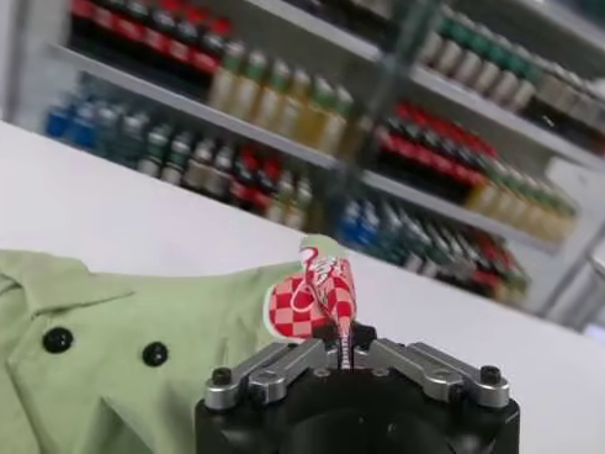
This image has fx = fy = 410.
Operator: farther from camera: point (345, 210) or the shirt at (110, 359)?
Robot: point (345, 210)
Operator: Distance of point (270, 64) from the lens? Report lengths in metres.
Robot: ~1.254 m
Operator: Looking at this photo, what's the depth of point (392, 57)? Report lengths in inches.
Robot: ~44.6 in
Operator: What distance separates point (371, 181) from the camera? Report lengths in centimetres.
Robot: ~134.4 cm
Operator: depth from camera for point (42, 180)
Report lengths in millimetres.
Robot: ~418 mm
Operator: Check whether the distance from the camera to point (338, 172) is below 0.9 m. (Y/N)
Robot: N
